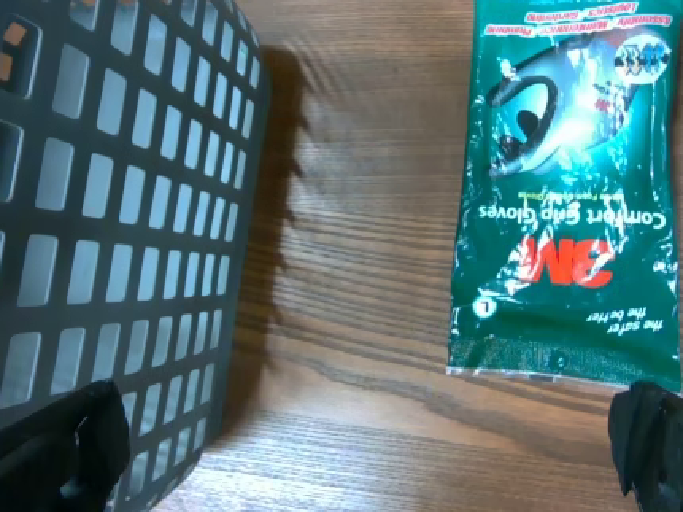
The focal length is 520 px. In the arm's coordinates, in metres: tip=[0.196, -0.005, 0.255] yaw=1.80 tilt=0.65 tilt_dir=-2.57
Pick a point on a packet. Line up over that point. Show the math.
Packet: pixel (567, 252)
Where the gripper would land: (470, 333)
Error right in the picture ≈ 0.064 m
Error up in the picture ≈ 0.053 m
Picture right, in the arm's axes = (cos(yaw), sin(yaw)) = (cos(1.80), sin(1.80)) = (-0.227, 0.974)
Picture up, in the arm's axes = (-sin(yaw), cos(yaw)) = (-0.974, -0.227)
Move = error right · picture right + error up · picture up = 0.064 · (-0.227, 0.974) + 0.053 · (-0.974, -0.227) = (-0.066, 0.050) m
Target = tip + move = (0.196, -0.005) + (-0.066, 0.050) = (0.130, 0.045) m
Length of the move = √((-0.066)² + 0.050²) = 0.083 m
Lined up to begin with (within 0.02 m)? 0.083 ≥ 0.02, so no
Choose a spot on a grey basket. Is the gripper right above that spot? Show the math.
Grey basket: pixel (77, 91)
Where the gripper would land: (470, 333)
Error right in the picture ≈ -0.133 m
Error up in the picture ≈ 0.100 m
Picture right, in the arm's axes = (cos(yaw), sin(yaw)) = (cos(1.80), sin(1.80)) = (-0.227, 0.974)
Picture up, in the arm's axes = (-sin(yaw), cos(yaw)) = (-0.974, -0.227)
Move = error right · picture right + error up · picture up = -0.133 · (-0.227, 0.974) + 0.100 · (-0.974, -0.227) = (-0.067, -0.152) m
Target = tip + move = (0.196, -0.005) + (-0.067, -0.152) = (0.129, -0.157) m
Length of the move = √((-0.067)² + (-0.152)²) = 0.166 m
Lined up (within 0.02 m)? 0.166 ≥ 0.02, so no
